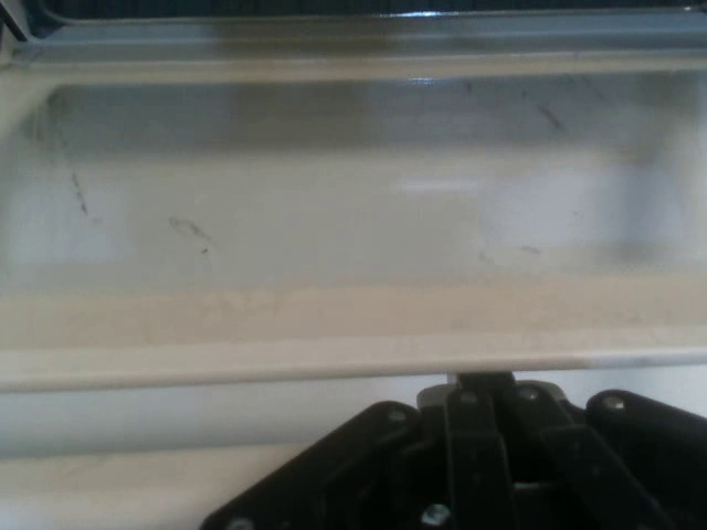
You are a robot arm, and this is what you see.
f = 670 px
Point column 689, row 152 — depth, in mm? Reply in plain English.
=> Seen from the camera, point column 689, row 152 lies at a depth of 385 mm.
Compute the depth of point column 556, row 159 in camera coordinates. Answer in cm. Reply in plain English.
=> Point column 556, row 159 is at a depth of 38.8 cm.
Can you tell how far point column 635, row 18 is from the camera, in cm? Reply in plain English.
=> The camera is separated from point column 635, row 18 by 35.7 cm.
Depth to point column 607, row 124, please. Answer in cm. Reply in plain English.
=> Point column 607, row 124 lies at roughly 39.1 cm from the camera.
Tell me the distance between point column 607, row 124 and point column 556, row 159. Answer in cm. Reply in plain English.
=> Going straight from point column 607, row 124 to point column 556, row 159 covers 3.7 cm.
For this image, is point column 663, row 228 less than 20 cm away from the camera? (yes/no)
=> No.
